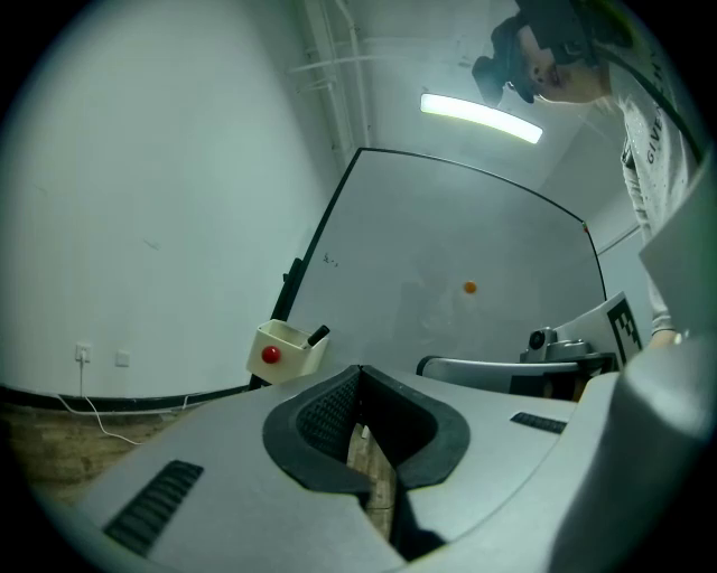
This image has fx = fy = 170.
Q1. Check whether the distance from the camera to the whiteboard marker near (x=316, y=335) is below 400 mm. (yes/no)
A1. yes

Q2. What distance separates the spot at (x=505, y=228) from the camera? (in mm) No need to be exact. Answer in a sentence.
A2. From where the picture was taken, the spot at (x=505, y=228) is about 480 mm away.

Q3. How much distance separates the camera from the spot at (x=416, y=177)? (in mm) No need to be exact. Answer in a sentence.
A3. The distance from the camera to the spot at (x=416, y=177) comes out to 572 mm.

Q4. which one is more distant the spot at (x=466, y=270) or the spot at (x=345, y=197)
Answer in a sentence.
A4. When the spot at (x=466, y=270) and the spot at (x=345, y=197) are compared by camera distance, the farther is the spot at (x=345, y=197).

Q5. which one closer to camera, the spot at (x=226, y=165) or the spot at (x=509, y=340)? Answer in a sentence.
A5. In the comparison between the spot at (x=226, y=165) and the spot at (x=509, y=340), the closer to the camera is the spot at (x=509, y=340).

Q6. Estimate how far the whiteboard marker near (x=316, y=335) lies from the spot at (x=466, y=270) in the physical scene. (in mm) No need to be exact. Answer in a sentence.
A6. The actual distance between the spot at (x=466, y=270) and the whiteboard marker near (x=316, y=335) is close to 437 mm.

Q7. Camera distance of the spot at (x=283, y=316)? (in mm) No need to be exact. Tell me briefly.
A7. The depth of the spot at (x=283, y=316) is 429 mm.

